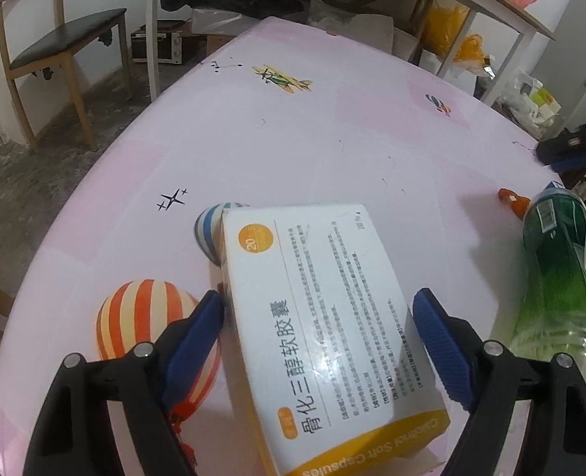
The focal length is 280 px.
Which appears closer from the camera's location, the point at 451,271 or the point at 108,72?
the point at 451,271

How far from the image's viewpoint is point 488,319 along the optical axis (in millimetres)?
143

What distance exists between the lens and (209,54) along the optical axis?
0.800 m

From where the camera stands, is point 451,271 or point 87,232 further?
point 451,271

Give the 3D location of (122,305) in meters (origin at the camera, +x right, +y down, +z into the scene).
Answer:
(-0.081, 0.033, 0.111)

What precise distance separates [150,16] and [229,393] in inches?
39.76

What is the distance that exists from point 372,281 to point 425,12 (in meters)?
1.548

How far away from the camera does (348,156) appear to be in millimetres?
204

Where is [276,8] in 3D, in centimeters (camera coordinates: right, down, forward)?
(-7.4, -73.6, 67.6)

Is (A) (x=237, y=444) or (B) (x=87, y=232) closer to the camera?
(A) (x=237, y=444)

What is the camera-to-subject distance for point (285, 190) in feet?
0.563

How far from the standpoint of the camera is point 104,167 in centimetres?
15.3

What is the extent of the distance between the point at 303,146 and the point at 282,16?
0.842 meters

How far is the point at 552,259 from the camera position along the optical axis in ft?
0.415

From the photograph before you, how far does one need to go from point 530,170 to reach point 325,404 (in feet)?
1.361

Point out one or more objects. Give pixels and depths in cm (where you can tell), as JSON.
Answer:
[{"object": "wooden chair", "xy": [55, 46]}, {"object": "plane", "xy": [284, 78], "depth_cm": 26.3}, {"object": "orange cap", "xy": [516, 202], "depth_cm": 21.4}, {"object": "grey cabinet", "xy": [571, 34]}, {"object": "pink table", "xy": [318, 123], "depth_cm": 22.1}]

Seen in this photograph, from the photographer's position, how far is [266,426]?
0.076m

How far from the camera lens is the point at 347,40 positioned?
0.411m
